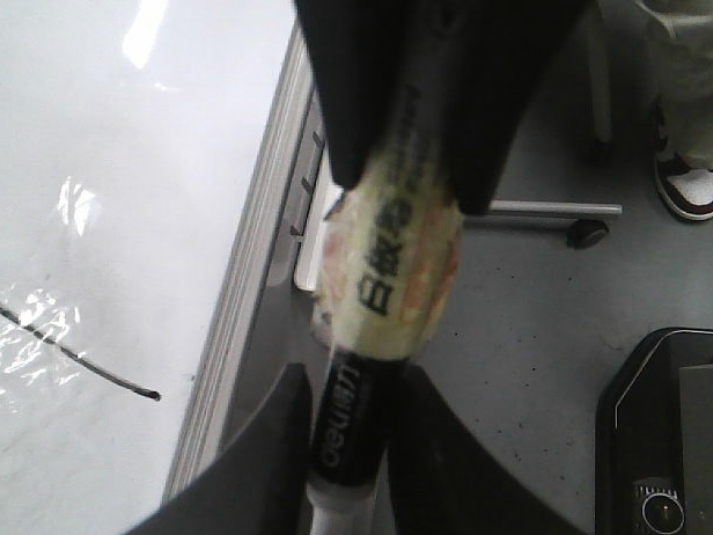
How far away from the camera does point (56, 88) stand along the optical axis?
23.7 centimetres

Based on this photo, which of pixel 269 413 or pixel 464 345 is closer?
pixel 269 413

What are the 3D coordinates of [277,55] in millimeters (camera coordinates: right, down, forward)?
(-42, -113, 300)

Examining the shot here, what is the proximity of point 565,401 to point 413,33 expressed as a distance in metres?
0.991

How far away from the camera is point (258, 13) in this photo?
0.298 metres

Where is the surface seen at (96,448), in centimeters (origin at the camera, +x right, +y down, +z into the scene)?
(-10.2, 7.1, 22.9)

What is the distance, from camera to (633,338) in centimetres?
98.5

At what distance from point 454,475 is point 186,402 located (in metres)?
0.195

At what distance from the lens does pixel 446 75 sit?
0.274ft

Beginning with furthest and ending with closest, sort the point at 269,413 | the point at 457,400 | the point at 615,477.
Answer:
1. the point at 457,400
2. the point at 615,477
3. the point at 269,413

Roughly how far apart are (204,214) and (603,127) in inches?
39.27

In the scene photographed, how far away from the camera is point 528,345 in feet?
3.353

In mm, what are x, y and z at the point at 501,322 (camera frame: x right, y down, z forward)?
(265, 100, 1049)

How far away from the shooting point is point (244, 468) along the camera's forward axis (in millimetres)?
77

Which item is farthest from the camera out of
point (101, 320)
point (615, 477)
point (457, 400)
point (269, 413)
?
point (457, 400)

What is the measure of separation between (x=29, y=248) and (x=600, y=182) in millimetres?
1054

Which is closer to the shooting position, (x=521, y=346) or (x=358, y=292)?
(x=358, y=292)

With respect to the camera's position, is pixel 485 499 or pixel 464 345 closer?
pixel 485 499

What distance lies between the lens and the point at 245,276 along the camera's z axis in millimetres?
271

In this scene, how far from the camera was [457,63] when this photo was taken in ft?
0.270

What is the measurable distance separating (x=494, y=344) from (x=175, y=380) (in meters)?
0.859

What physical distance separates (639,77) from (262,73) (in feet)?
3.552

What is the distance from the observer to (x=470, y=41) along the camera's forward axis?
3.20 inches
